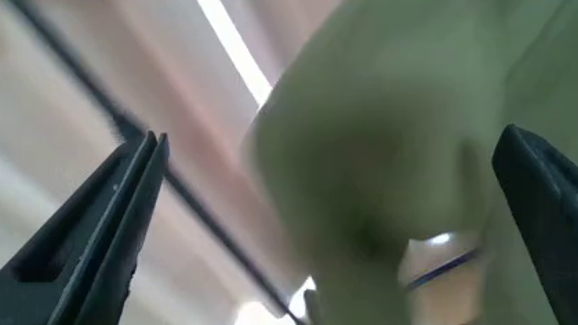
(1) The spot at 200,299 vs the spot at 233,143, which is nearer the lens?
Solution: the spot at 233,143
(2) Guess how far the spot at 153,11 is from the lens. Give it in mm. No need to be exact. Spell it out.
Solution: six hundred fourteen millimetres
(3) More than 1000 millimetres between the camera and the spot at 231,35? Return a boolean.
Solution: false
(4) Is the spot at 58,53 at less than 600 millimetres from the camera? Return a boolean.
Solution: true
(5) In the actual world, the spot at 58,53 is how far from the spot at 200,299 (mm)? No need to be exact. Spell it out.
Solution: seven hundred ninety-seven millimetres
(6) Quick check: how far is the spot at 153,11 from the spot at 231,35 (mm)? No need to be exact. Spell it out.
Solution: one hundred eight millimetres
